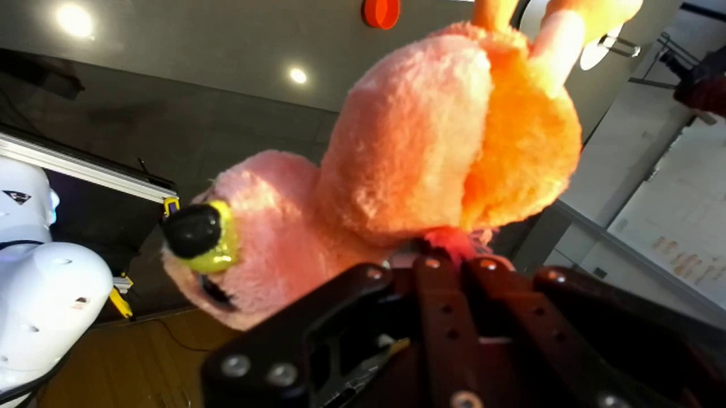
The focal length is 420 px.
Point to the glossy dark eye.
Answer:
[193, 229]

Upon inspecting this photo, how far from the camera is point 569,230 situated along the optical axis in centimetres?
463.0

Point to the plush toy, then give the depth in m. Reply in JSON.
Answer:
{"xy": [391, 165], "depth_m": 0.139}

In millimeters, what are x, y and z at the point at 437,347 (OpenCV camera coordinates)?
(15, 29, 84)

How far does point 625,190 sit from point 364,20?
4.39m

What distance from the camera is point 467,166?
143 millimetres

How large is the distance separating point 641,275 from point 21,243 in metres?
4.82

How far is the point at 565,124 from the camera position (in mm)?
139

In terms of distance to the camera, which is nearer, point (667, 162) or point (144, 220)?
point (144, 220)

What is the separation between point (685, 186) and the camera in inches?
153.79

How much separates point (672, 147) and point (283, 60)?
4.50m

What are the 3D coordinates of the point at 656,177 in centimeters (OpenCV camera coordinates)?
(288.7, -26.1, 410.4)

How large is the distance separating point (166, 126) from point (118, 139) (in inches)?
6.64

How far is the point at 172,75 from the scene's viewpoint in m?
0.69

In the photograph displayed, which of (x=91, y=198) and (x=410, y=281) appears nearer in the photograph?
(x=410, y=281)

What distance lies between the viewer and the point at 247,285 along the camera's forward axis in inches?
6.41

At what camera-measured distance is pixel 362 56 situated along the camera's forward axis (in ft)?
3.00

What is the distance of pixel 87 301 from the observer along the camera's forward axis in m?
0.47

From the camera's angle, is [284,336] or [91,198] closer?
[284,336]
